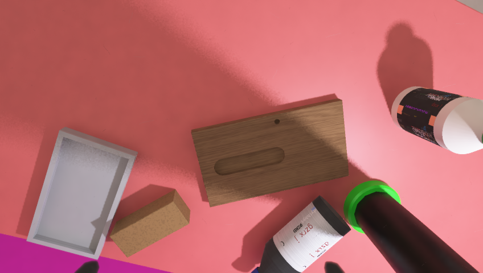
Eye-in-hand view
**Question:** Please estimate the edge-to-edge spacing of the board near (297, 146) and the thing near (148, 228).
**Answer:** 3.3 centimeters

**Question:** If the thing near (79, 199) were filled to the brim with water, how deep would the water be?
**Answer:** 1.1 centimeters

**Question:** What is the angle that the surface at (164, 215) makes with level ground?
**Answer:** 0°

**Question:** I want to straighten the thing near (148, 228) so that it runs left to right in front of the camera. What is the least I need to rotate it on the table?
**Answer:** 29°

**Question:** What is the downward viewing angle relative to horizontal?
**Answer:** 72°

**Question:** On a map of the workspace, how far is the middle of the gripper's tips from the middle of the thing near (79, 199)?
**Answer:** 22.9 centimeters

